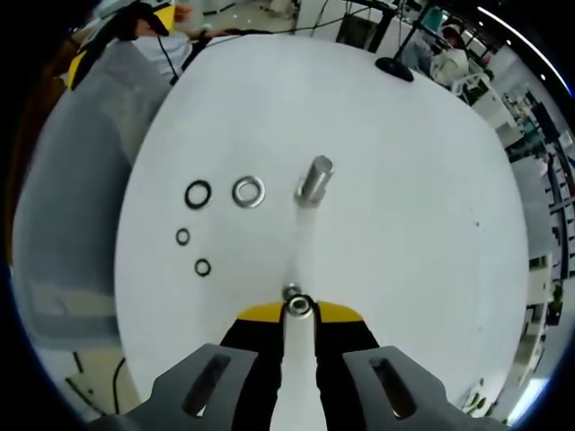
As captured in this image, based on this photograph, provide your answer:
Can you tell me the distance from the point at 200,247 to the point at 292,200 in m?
0.109

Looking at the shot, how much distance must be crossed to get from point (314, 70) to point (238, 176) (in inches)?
10.08

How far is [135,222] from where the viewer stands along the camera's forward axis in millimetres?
175

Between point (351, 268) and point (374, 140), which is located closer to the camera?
point (351, 268)

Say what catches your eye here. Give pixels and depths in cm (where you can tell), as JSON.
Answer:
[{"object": "large bolt", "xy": [314, 180], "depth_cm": 15.5}, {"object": "small washer", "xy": [299, 305]}]

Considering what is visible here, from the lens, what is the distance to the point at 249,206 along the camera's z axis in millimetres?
195

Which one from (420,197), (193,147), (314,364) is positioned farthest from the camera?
(420,197)

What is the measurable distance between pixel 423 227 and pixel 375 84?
0.286 m

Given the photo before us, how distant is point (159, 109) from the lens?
21.7 cm

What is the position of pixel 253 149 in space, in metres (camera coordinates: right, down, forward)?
(-0.048, -0.083, 0.213)

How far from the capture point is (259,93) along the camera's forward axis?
23.9 centimetres

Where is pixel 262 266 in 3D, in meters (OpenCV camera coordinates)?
(-0.031, 0.046, 0.183)

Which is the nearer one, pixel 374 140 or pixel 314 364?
pixel 314 364

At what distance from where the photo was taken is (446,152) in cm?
26.5

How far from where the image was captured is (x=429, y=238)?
21.3 cm

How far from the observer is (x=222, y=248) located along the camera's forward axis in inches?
7.17

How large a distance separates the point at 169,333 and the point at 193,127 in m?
0.262

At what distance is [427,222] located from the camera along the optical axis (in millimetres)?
218
